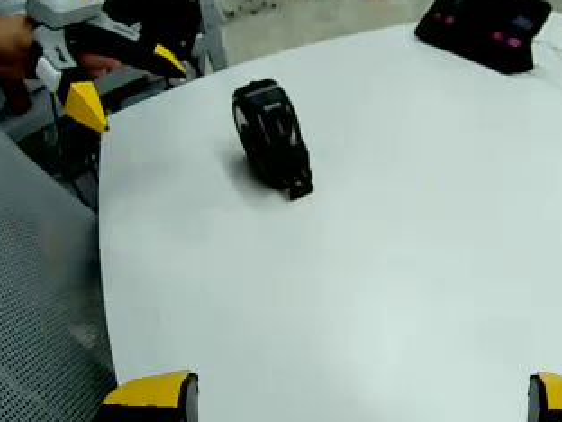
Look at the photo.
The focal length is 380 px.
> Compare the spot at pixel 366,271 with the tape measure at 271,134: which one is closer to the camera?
The spot at pixel 366,271 is nearer.
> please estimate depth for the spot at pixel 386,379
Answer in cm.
I'd estimate 20.2 centimeters.
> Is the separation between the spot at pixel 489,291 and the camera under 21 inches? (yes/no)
yes
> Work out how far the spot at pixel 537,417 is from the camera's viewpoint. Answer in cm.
7.0 centimeters from the camera.
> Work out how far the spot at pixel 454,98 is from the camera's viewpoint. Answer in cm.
40.8 centimeters from the camera.
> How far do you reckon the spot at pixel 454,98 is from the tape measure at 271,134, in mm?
I get 240 millimeters.
